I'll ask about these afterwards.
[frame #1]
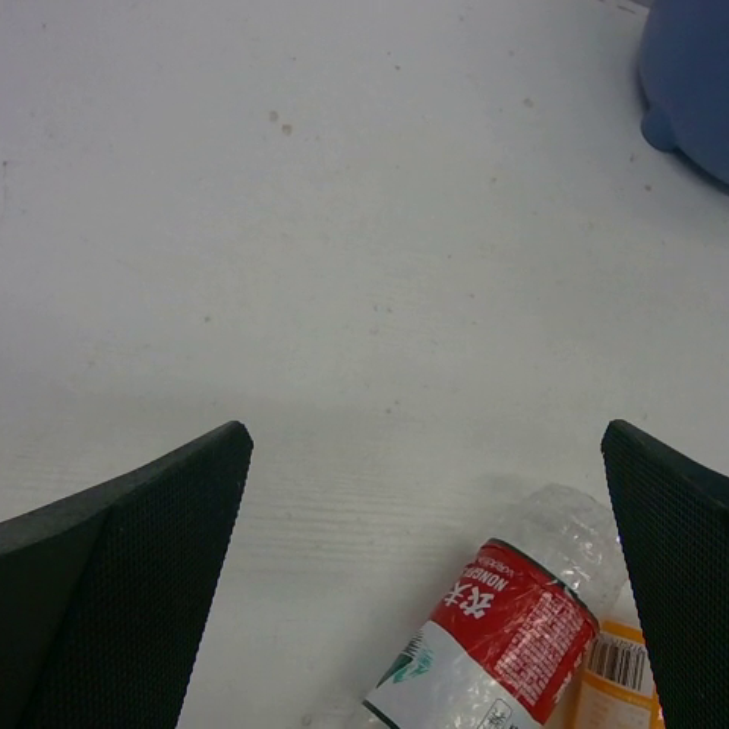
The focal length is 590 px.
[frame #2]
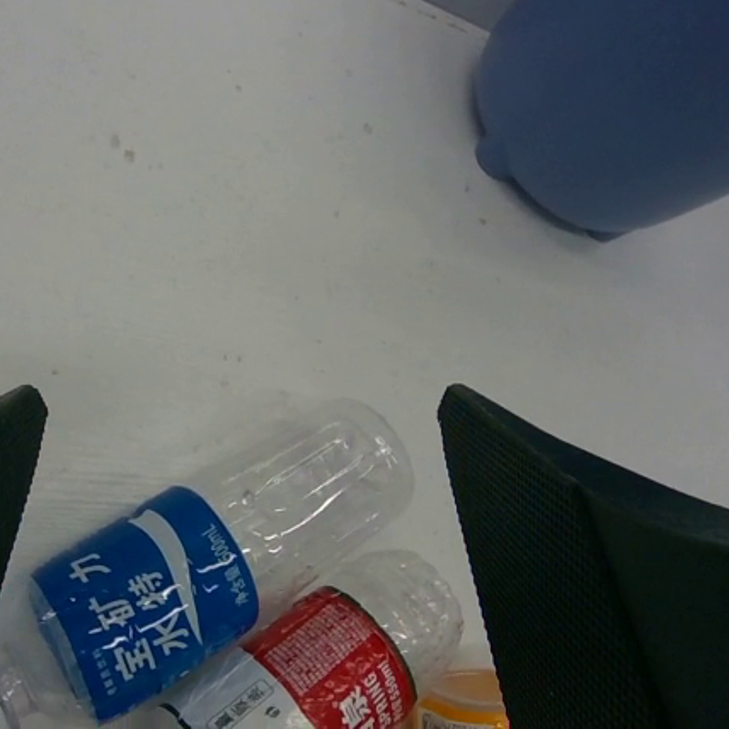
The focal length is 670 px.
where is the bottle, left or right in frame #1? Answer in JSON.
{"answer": "right"}
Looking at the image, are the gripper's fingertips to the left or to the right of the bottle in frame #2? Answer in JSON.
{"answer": "right"}
